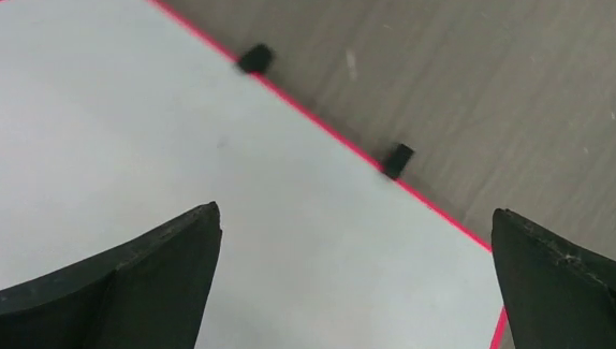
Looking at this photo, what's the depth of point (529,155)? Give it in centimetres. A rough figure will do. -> The camera is 36 centimetres from point (529,155).
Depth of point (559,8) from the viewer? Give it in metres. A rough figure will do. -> Roughly 0.34 metres from the viewpoint.
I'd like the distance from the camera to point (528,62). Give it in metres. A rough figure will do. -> Around 0.35 metres.
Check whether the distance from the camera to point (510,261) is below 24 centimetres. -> Yes.
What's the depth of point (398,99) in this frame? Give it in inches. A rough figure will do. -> Somewhere near 15 inches.
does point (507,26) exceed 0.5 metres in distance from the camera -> No.
